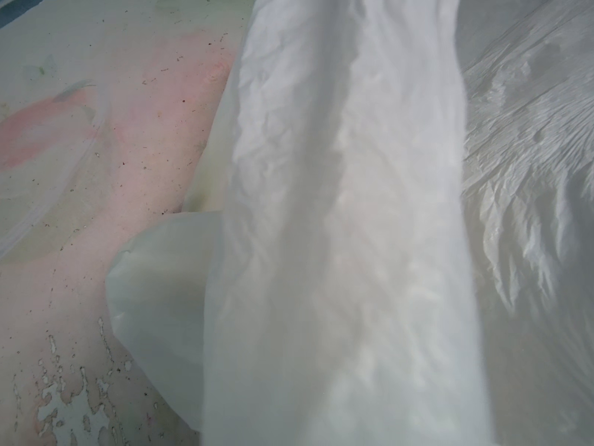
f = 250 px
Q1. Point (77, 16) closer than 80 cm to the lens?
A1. Yes

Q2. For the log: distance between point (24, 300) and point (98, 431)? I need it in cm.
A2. 14.3

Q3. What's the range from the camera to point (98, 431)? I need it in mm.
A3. 199

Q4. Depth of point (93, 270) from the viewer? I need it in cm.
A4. 24.8

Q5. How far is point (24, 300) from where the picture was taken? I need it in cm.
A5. 24.0

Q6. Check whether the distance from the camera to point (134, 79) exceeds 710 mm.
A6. No

